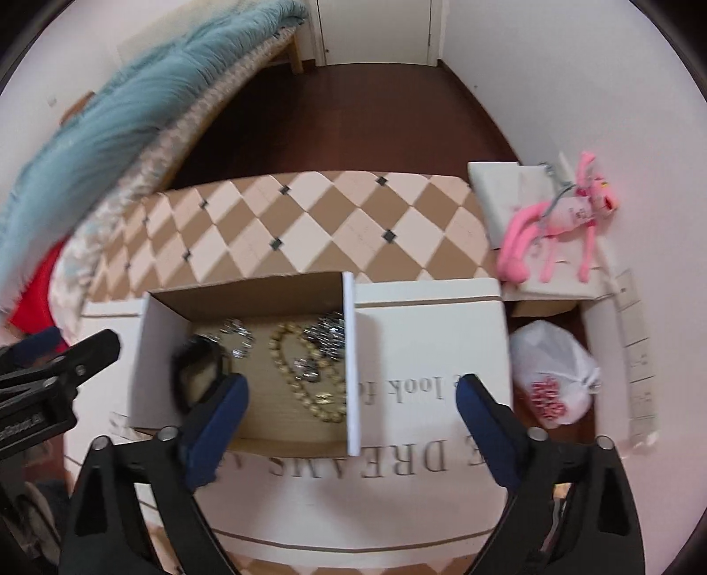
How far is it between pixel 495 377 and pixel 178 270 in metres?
0.36

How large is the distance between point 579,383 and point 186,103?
1.17 m

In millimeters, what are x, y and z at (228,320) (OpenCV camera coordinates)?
(-120, 19, 247)

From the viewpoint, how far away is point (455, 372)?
221 millimetres

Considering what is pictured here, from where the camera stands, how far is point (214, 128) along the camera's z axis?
120.6cm

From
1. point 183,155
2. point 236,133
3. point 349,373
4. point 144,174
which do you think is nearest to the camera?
point 349,373

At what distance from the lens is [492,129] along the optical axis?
1.00 meters

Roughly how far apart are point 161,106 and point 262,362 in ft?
2.03

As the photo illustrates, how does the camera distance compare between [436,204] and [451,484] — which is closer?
[451,484]

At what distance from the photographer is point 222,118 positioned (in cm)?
125.3

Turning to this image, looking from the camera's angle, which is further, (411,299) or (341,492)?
(411,299)

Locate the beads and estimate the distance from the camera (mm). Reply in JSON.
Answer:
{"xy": [305, 385], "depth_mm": 222}

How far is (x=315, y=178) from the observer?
12.66 inches

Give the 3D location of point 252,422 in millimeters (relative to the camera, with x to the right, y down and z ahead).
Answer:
(-87, 107, 212)

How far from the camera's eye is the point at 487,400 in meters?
0.09

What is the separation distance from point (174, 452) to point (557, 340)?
0.72m

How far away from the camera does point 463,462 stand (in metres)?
0.19

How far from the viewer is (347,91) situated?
1271mm
